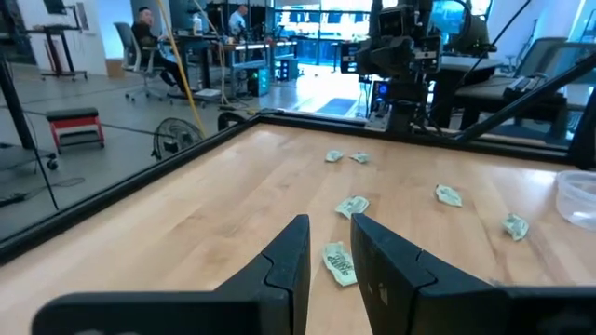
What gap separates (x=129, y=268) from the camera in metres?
0.31

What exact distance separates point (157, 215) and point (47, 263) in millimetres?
122

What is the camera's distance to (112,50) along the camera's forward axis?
206.66 inches

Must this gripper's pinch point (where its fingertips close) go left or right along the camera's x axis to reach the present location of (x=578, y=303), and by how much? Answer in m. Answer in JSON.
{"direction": "right", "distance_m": 0.023}

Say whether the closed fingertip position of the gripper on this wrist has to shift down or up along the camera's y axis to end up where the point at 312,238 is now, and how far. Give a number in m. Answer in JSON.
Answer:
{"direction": "down", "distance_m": 0.064}

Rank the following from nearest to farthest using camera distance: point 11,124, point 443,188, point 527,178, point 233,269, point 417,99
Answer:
point 233,269, point 443,188, point 527,178, point 417,99, point 11,124

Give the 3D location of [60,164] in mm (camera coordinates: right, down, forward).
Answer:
(-2024, -55, 2522)

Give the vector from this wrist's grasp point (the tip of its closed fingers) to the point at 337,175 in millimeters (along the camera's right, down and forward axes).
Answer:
(56, -11, 426)

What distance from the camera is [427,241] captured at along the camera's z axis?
0.37 metres

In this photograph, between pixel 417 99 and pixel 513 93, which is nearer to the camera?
pixel 417 99

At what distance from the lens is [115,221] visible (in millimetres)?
387

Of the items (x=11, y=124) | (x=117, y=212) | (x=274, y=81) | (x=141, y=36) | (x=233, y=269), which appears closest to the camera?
(x=233, y=269)

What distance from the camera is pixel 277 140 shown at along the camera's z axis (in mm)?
699

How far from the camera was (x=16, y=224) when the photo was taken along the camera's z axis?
1.74 meters

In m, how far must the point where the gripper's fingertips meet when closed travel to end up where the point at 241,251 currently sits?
0.26

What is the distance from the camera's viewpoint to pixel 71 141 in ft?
9.21

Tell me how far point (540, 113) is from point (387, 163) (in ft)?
2.34

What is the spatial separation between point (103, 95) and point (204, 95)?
5.597 feet

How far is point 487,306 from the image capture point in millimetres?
40

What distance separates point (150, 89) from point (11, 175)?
297.5cm

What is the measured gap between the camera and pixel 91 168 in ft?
8.07

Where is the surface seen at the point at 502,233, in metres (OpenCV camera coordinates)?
(0.265, 0.082, 0.392)

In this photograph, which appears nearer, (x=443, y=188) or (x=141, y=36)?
(x=443, y=188)

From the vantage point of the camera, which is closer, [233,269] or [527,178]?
[233,269]

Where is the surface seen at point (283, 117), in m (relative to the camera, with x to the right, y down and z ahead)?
(-0.045, -0.142, 0.811)

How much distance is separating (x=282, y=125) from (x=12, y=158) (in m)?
2.54

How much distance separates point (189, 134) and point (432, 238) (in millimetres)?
1622
